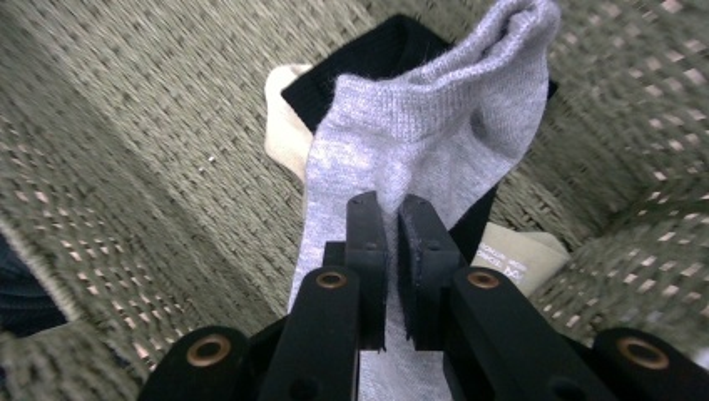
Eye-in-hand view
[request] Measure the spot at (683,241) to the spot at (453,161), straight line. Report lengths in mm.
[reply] Roughly 97 mm
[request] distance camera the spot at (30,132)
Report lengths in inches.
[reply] Roughly 9.3 in
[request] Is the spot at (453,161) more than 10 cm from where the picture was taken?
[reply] Yes
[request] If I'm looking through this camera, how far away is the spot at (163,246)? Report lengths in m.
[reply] Roughly 0.232 m
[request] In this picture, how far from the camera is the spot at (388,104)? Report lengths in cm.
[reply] Roughly 9.8 cm
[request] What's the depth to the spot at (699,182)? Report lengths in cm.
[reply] Roughly 16.0 cm
